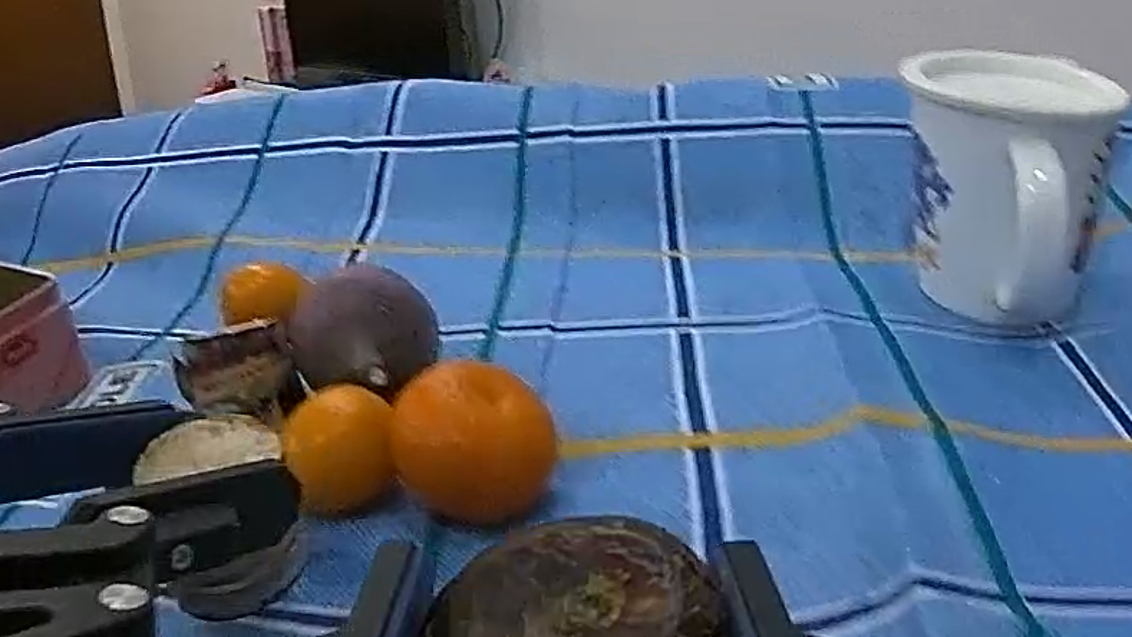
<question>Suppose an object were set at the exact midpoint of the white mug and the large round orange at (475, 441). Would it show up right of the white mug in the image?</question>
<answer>No.</answer>
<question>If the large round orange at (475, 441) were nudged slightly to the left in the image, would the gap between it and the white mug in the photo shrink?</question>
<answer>No.</answer>
